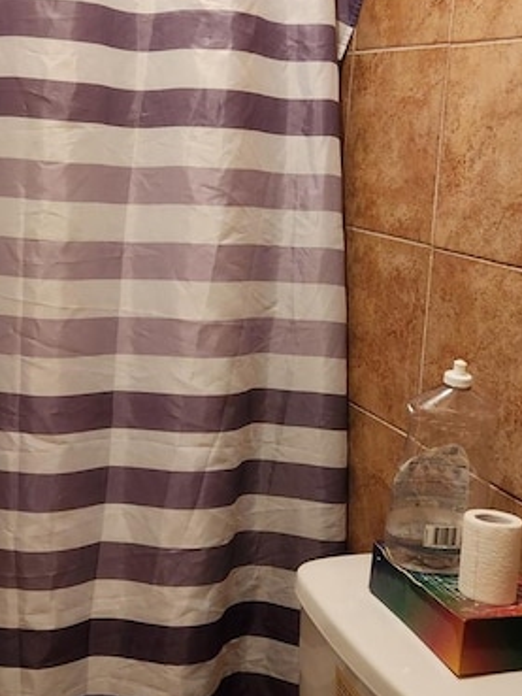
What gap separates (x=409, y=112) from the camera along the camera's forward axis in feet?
4.92

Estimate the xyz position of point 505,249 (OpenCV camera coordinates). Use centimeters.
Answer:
(32, -13, 131)

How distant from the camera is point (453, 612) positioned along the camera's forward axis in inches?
46.7

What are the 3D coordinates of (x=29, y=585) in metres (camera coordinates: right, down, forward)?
(-0.38, 0.38, 1.59)

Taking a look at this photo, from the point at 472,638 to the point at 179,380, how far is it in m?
0.63

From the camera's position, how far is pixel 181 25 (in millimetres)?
1503

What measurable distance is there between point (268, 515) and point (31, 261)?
605 mm

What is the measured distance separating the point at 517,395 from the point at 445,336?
16 centimetres

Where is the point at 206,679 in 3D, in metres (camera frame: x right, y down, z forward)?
(-0.10, 0.55, 1.70)

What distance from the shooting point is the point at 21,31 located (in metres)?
1.43

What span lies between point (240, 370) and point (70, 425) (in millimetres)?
294

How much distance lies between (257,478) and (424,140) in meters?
0.64

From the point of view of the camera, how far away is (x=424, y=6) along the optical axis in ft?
4.78

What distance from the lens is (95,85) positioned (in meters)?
1.49

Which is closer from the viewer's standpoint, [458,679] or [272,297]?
[458,679]

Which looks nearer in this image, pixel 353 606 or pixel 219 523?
pixel 353 606

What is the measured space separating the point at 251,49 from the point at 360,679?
3.10 feet

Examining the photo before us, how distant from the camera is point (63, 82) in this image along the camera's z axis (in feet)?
4.80

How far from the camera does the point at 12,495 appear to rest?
1.56 meters

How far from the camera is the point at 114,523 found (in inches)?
64.5
